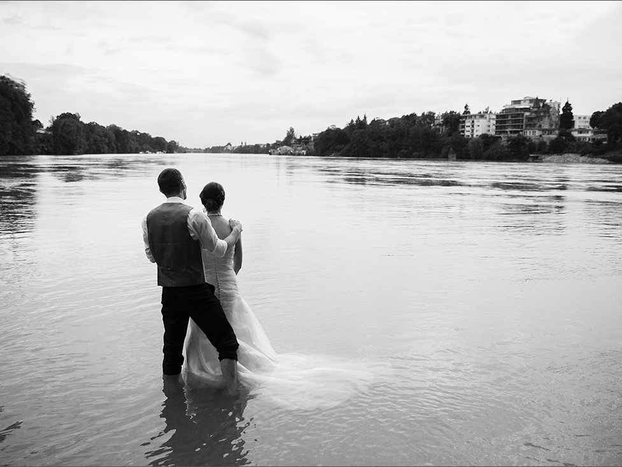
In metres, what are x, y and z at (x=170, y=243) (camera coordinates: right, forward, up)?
(-1.08, 4.14, -0.08)

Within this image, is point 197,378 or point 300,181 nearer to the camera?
point 197,378

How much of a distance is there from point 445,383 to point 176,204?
2842mm

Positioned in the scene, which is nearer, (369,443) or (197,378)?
(369,443)

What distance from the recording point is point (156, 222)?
4145mm

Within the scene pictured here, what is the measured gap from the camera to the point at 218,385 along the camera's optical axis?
15.1 ft

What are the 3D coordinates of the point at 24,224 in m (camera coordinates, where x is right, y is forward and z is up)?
(-7.41, 13.82, 0.23)

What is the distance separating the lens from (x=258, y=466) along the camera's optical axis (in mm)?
3557

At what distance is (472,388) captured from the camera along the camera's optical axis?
4741 millimetres

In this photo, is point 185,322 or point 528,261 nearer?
point 185,322

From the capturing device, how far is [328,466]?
355 centimetres

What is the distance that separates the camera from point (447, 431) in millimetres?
4009

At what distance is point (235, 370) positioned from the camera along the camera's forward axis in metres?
4.41

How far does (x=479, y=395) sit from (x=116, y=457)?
293cm

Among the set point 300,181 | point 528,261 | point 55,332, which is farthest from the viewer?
point 300,181

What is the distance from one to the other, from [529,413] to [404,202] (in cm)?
1855

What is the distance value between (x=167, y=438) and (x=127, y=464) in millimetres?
363

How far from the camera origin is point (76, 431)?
3928 millimetres

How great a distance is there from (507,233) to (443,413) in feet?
35.0

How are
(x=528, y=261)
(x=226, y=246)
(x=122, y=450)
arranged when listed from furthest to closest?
(x=528, y=261) > (x=226, y=246) > (x=122, y=450)

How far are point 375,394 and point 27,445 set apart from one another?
8.80 feet

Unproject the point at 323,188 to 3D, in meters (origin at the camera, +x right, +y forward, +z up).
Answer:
(0.66, 29.65, 2.46)

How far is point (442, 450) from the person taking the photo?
3.76m
